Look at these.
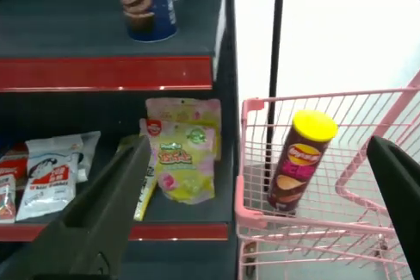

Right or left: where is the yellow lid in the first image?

Right.

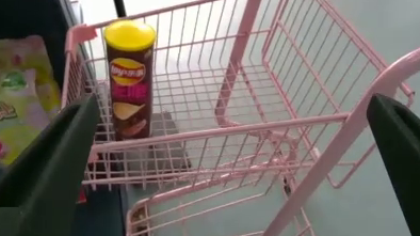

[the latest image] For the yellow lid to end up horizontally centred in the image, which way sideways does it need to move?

Right.

